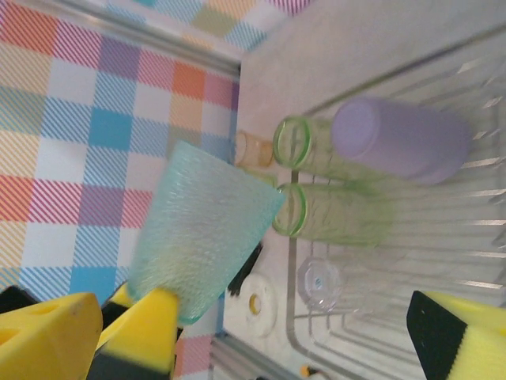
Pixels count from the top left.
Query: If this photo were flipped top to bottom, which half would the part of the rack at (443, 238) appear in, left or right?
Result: Right
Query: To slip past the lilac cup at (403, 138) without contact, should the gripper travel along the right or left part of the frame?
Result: Left
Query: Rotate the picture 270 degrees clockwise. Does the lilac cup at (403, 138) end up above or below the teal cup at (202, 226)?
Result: Above
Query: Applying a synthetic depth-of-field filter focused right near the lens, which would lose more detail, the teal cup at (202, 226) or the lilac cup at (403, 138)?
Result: The lilac cup
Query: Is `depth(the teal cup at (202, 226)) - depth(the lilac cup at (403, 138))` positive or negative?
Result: Negative
